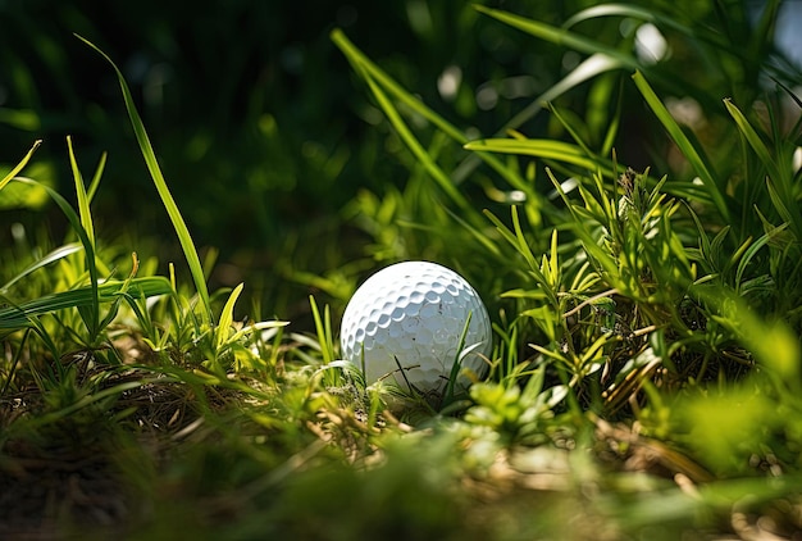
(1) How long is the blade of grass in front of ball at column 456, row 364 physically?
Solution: 1.1 inches
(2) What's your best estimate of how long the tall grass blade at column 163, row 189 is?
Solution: 3.4 inches
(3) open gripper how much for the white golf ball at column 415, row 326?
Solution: 1.7 inches
